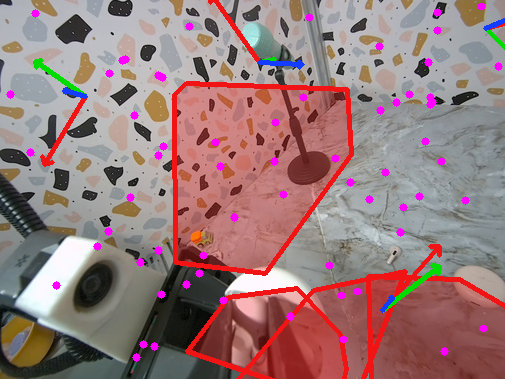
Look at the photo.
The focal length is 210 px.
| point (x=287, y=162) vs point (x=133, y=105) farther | Point (x=287, y=162) |
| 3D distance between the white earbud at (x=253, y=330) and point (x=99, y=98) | 0.553 metres |
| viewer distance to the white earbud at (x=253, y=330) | 0.083 metres |
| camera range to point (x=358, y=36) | 0.617 metres |
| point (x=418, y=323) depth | 0.292 metres |
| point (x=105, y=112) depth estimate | 0.467 metres |
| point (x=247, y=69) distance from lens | 0.620 metres |
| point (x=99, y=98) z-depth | 0.456 metres |
